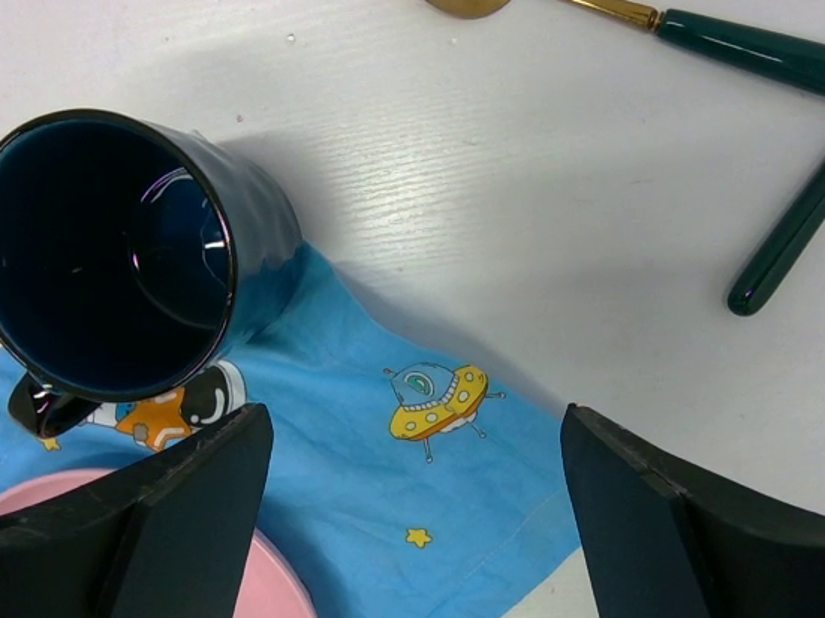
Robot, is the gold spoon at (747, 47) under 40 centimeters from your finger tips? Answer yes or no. Yes
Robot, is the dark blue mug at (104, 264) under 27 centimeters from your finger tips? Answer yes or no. Yes
